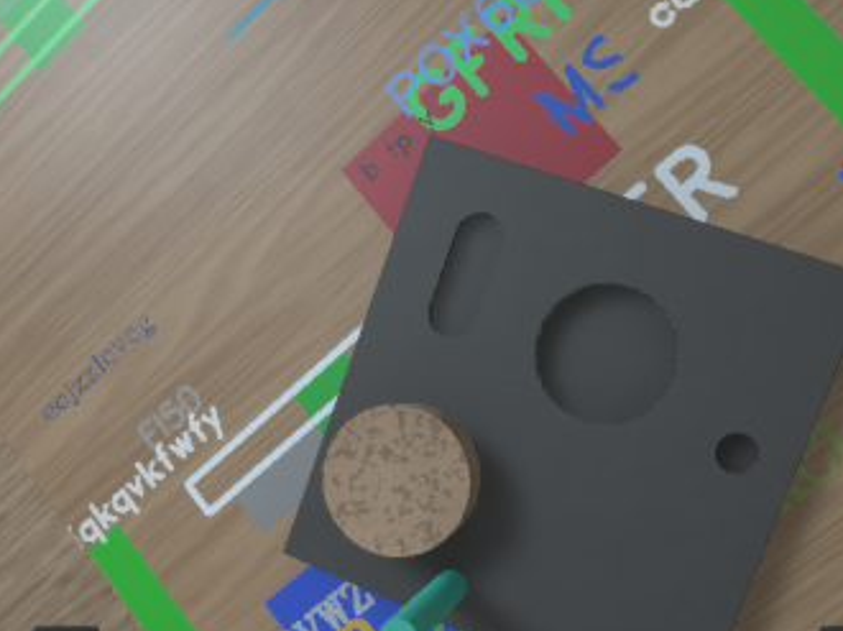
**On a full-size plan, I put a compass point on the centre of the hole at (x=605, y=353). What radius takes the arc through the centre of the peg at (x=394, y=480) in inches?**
roughly 2.9 inches

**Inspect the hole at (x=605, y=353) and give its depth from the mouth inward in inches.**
roughly 0.3 inches

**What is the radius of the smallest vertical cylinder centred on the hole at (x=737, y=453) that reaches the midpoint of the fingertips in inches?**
roughly 2.2 inches

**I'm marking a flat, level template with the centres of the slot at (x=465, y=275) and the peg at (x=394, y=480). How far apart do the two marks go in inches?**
roughly 2.6 inches

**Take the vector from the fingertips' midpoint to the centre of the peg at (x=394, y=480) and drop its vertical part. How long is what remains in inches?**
roughly 2.0 inches

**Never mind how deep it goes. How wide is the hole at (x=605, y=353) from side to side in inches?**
roughly 1.7 inches

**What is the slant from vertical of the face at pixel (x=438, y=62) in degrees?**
roughly 90°

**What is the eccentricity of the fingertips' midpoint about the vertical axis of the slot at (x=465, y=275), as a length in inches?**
roughly 3.2 inches

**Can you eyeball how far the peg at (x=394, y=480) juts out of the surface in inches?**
roughly 0.7 inches

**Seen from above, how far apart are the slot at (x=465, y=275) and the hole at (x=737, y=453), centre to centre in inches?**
roughly 3.9 inches

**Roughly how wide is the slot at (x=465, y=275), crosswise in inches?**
roughly 0.6 inches

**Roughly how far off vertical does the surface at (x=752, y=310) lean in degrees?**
roughly 90°

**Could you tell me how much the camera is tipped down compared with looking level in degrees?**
roughly 75°

